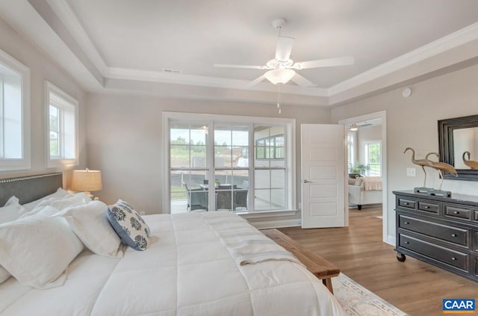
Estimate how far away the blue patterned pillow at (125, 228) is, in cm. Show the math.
Endpoints: (113, 203), (145, 249)
True span ≈ 39.0 cm
Apparent span = √((145 − 113)² + (249 − 203)²) = 56 px
Focal length ≈ 250 px
Distance from the camera = focal length × true span ÷ apparent span = 250 × 39.0 ÷ 56 = 174.1 cm
